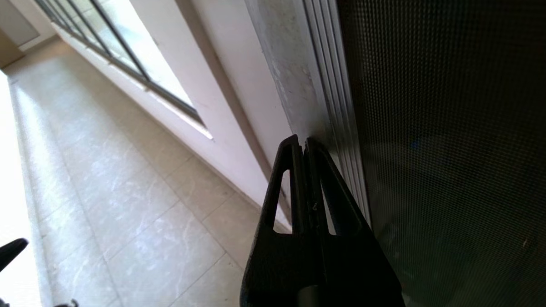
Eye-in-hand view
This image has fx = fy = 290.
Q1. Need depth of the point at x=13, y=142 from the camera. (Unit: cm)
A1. approx. 321.1 cm

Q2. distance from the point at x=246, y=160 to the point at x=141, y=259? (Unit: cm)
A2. approx. 105.4 cm

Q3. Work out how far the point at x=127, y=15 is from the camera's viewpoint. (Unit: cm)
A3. approx. 144.1 cm

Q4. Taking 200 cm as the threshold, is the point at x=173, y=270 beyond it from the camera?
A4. no

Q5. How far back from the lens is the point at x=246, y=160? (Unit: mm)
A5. approx. 1190 mm

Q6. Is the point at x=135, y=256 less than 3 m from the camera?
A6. yes

